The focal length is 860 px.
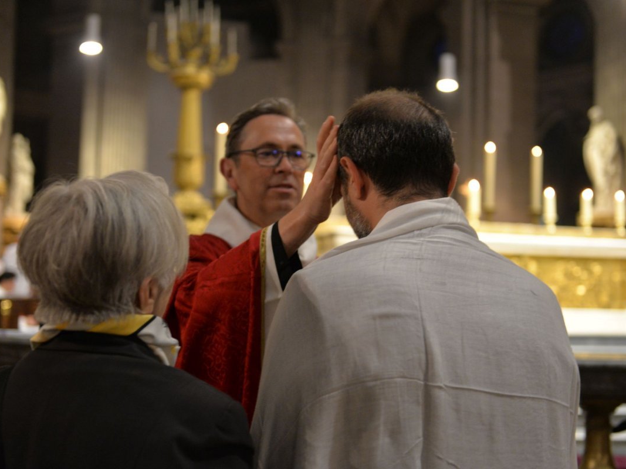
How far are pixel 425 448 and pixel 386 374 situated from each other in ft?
0.46

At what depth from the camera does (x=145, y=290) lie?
146cm

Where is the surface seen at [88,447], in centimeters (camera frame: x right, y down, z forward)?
(-34, 32, 129)

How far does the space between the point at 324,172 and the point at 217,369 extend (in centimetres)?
61

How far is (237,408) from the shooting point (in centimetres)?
136

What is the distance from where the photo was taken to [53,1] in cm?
1949

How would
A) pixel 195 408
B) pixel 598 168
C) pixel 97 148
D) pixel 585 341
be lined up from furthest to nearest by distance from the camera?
pixel 97 148 → pixel 598 168 → pixel 585 341 → pixel 195 408

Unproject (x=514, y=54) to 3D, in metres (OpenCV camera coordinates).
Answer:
(3.57, -3.20, 15.19)

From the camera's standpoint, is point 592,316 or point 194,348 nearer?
point 194,348

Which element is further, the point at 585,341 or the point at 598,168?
the point at 598,168

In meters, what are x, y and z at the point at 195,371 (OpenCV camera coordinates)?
(-0.29, 0.34, 2.13)

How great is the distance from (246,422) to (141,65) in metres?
16.7

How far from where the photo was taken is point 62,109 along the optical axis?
18.7 metres

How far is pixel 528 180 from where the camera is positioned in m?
14.8

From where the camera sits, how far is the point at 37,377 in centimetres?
137

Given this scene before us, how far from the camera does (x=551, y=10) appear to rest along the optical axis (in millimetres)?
24608

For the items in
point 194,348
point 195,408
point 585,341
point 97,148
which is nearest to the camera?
point 195,408

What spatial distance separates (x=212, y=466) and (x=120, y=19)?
16.7m

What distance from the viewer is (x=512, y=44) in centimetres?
1516

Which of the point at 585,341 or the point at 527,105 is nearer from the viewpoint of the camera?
the point at 585,341

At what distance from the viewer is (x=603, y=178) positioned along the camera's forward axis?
13.9 meters

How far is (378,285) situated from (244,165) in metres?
1.26

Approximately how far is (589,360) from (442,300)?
1.59 m
